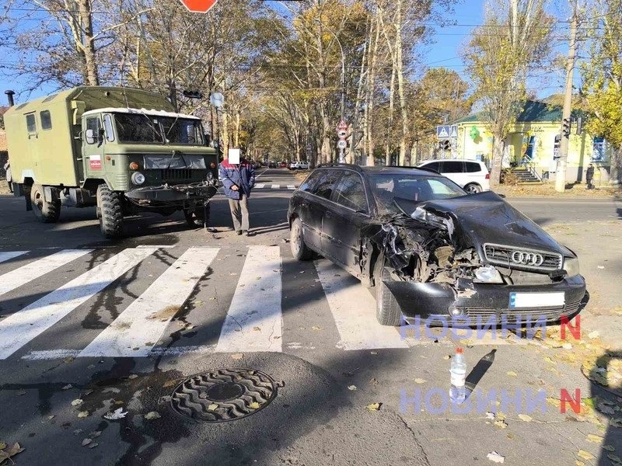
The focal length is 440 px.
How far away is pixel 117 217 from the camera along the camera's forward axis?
30.6 ft

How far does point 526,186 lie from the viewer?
26.4 m

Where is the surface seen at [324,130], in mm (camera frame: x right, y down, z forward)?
(1113, -8431, 36062)

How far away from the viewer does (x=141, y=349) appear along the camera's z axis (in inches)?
163

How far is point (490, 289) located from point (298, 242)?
4243 mm

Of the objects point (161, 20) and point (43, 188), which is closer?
point (43, 188)

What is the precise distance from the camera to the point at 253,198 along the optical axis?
19031 millimetres

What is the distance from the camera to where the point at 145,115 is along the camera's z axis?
31.8 ft

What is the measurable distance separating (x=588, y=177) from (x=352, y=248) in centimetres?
2709

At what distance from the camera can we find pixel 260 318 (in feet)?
16.3

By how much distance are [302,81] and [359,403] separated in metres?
34.2

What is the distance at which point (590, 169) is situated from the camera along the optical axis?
26547mm

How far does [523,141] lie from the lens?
35.4 metres

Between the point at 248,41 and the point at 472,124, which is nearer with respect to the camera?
the point at 248,41

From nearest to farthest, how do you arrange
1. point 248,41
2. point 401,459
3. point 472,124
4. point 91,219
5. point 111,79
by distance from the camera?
1. point 401,459
2. point 91,219
3. point 111,79
4. point 248,41
5. point 472,124

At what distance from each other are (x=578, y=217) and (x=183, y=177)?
11.5m

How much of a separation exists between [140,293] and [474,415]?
442 cm

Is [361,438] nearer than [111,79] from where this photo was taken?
Yes

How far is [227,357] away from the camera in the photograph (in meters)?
4.01

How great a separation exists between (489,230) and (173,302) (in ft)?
12.4

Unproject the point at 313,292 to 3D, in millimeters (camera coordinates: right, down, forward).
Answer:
(37, 805, 5965)

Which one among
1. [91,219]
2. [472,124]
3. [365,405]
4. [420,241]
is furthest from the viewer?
[472,124]

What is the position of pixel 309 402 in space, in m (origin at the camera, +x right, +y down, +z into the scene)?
(-0.01, 1.26, 3.27)
